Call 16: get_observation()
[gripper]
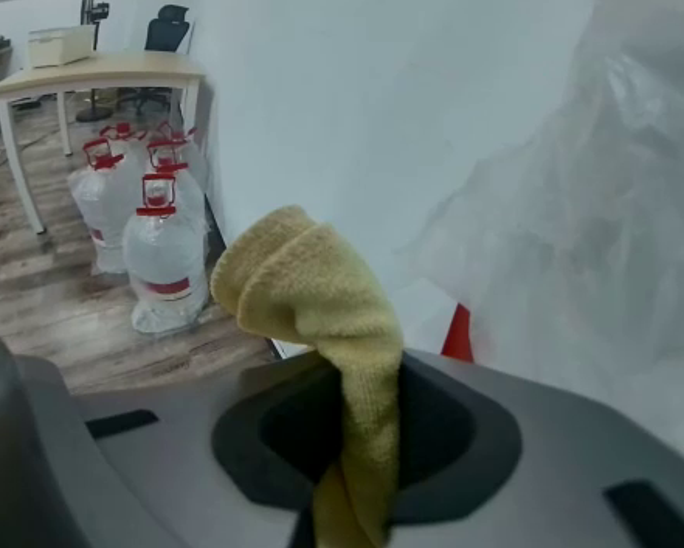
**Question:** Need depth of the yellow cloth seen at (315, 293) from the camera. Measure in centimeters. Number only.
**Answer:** 9

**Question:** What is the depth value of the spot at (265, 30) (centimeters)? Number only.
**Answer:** 45

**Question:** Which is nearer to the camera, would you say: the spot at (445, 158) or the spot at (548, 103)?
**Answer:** spot at (548, 103)

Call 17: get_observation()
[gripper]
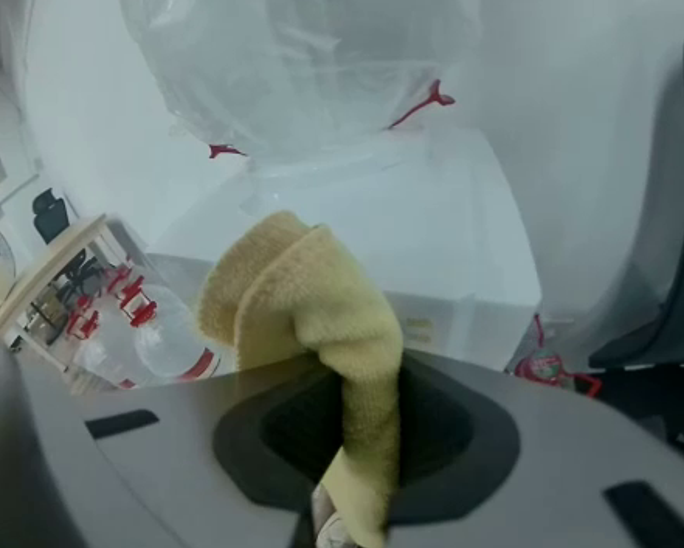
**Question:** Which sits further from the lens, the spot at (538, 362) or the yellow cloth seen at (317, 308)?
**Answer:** spot at (538, 362)

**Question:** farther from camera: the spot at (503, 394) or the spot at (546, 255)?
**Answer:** spot at (546, 255)

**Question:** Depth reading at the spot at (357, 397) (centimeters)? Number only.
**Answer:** 9

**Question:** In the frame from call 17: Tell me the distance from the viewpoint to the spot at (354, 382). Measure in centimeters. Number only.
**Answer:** 9

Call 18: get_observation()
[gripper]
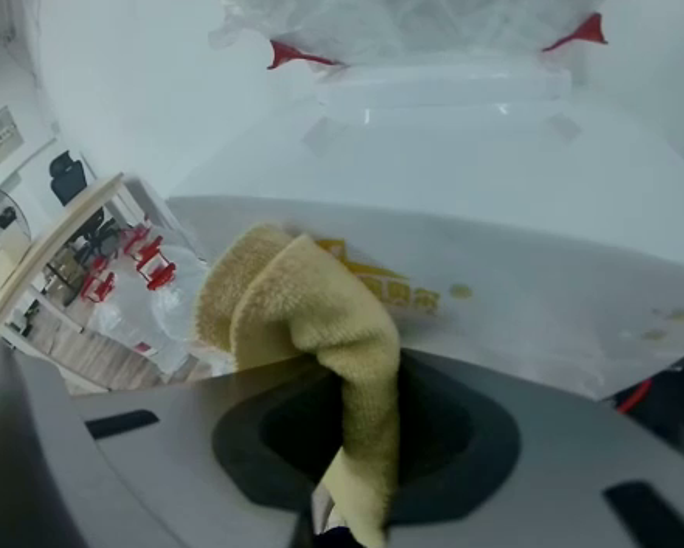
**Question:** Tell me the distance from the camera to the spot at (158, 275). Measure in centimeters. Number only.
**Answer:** 66

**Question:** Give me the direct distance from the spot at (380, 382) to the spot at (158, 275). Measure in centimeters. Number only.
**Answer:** 82

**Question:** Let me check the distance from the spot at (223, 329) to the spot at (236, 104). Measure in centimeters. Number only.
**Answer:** 48

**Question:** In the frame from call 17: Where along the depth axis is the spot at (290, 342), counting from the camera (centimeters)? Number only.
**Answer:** 10

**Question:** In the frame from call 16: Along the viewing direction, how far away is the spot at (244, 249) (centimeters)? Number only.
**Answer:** 9

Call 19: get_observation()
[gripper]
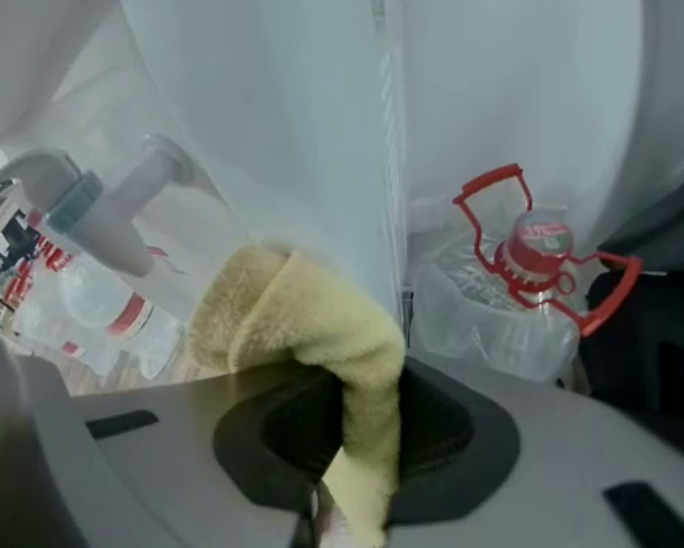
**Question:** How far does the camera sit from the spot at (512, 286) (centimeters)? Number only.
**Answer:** 20

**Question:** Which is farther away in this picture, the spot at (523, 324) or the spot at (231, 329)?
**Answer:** spot at (523, 324)

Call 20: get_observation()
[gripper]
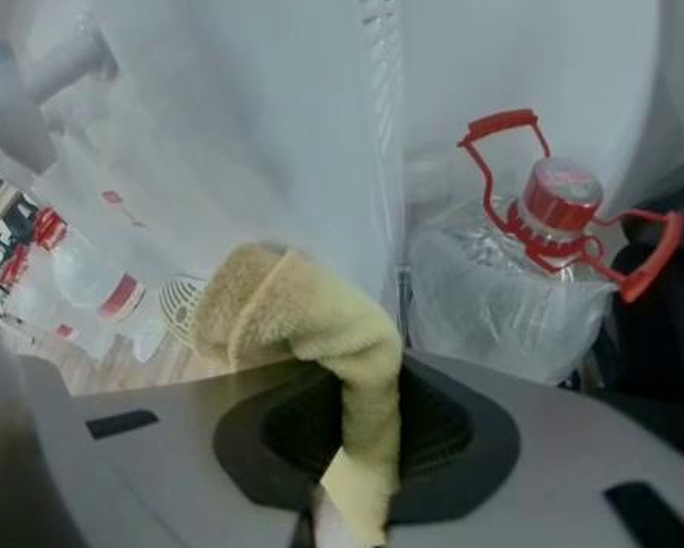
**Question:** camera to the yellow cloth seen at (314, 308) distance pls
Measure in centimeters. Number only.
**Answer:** 8

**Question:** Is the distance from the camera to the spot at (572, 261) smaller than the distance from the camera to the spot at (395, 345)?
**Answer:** Nope

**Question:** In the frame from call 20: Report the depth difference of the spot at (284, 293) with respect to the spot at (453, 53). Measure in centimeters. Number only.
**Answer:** -9

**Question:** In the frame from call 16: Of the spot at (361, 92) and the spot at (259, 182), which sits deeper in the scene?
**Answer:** spot at (259, 182)

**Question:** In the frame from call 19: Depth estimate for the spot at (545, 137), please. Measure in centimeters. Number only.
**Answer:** 21

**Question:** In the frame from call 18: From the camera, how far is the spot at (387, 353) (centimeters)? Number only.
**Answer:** 9

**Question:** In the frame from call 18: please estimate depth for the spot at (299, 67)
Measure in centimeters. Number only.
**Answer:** 27

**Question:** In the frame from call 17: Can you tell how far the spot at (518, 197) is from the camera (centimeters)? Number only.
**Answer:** 28

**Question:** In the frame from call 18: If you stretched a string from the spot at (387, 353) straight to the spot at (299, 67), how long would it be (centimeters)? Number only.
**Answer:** 39

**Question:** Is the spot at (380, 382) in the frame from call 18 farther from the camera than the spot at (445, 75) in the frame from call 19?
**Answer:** Nope

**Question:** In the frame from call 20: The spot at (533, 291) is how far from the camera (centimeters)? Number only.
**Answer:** 16

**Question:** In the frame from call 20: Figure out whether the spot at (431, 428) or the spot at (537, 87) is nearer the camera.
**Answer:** spot at (431, 428)

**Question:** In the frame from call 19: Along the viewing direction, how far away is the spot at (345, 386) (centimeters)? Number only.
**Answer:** 9

